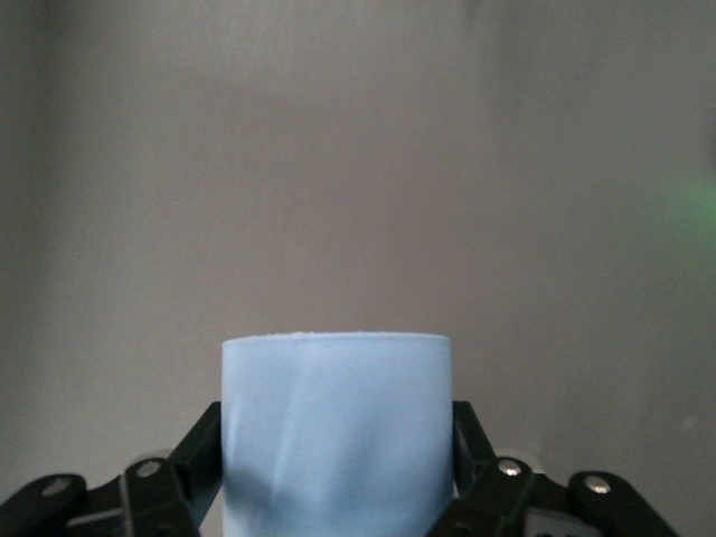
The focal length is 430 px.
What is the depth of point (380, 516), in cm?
10.8
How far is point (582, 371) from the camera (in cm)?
53.8
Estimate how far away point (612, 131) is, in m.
0.478
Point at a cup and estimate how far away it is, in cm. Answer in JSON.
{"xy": [337, 420], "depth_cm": 10.8}
